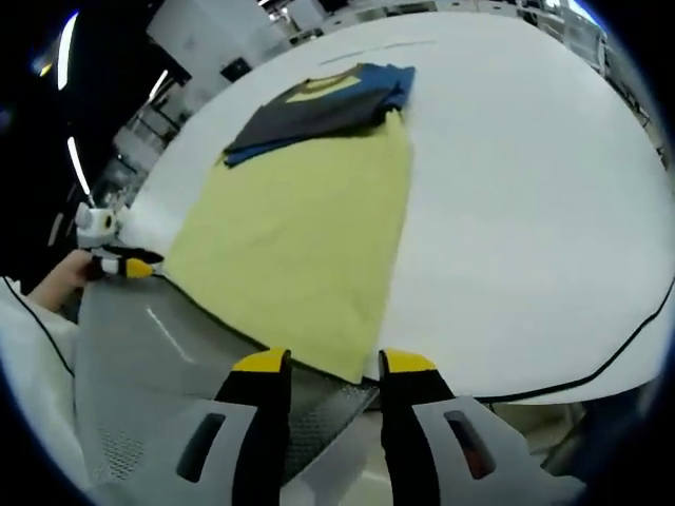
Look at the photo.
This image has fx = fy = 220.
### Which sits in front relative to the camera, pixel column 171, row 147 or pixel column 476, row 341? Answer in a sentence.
Of pixel column 171, row 147 and pixel column 476, row 341, nearest the camera position is pixel column 476, row 341.

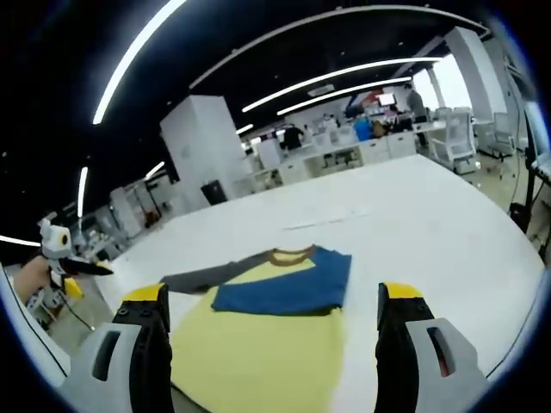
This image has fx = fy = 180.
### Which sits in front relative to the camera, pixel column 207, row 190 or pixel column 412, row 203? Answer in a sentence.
Of pixel column 207, row 190 and pixel column 412, row 203, nearest the camera position is pixel column 412, row 203.

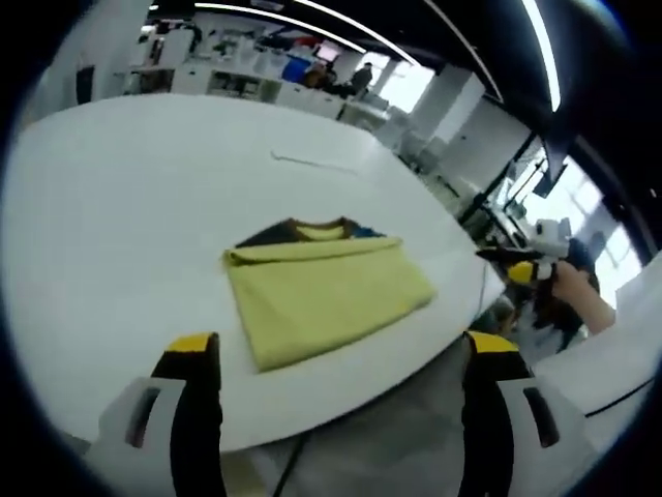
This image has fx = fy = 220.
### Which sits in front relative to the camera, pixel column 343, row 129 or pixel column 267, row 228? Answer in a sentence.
Of pixel column 343, row 129 and pixel column 267, row 228, nearest the camera position is pixel column 267, row 228.

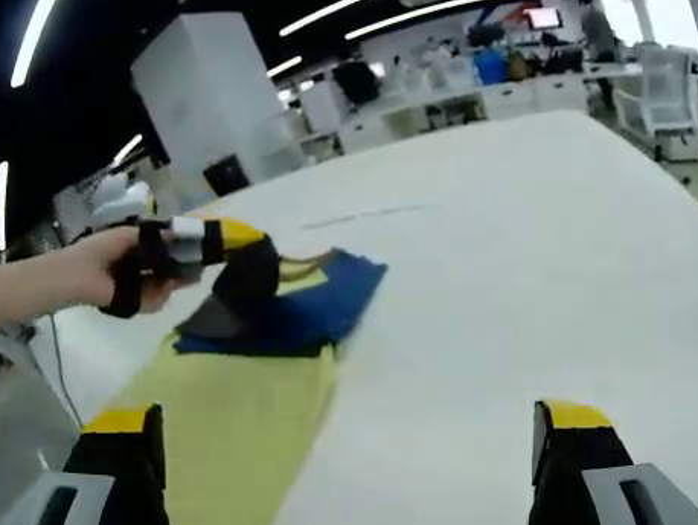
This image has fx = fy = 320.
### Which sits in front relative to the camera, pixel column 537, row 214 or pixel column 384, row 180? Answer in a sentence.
Of pixel column 537, row 214 and pixel column 384, row 180, nearest the camera position is pixel column 537, row 214.

